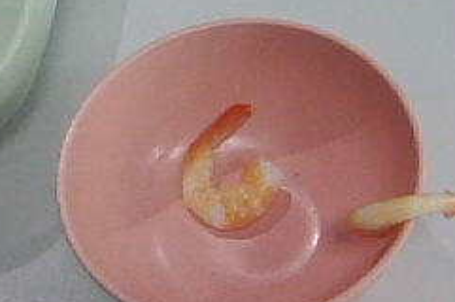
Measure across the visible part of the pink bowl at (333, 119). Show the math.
Physical size ≈ 12.8 cm
Opposite edges: (124, 60), (355, 291)
Size in the image = √((355 − 124)² + (291 − 60)²) = 327 px
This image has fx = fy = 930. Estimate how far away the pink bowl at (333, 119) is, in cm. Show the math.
Depth = focal length × physical size ÷ size in the image = 930 × 12.8 ÷ 327 = 36.4 cm
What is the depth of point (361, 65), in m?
0.366
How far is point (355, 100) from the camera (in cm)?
37.8
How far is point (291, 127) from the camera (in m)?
0.399
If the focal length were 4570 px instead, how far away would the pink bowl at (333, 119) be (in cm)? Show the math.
Depth = focal length × physical size ÷ size in the image = 4570 × 12.8 ÷ 327 = 178.9 cm
